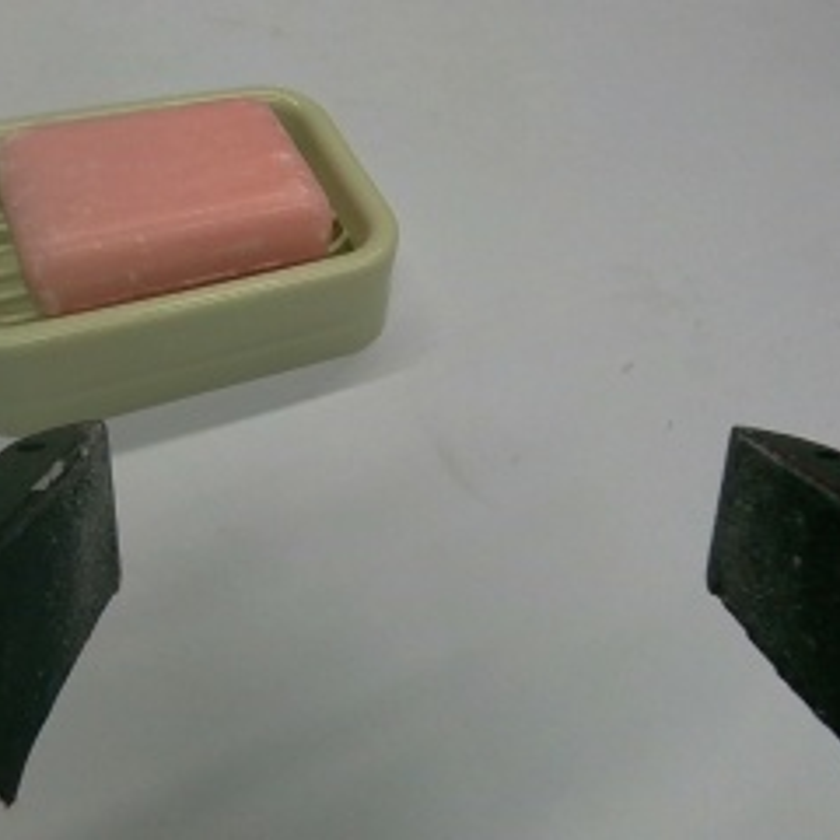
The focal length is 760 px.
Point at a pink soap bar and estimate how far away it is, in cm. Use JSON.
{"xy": [162, 201], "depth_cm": 18.4}
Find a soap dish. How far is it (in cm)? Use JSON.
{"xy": [89, 365], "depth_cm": 18.3}
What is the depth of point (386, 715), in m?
0.17
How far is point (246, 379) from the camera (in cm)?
21.1
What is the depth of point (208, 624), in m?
0.17
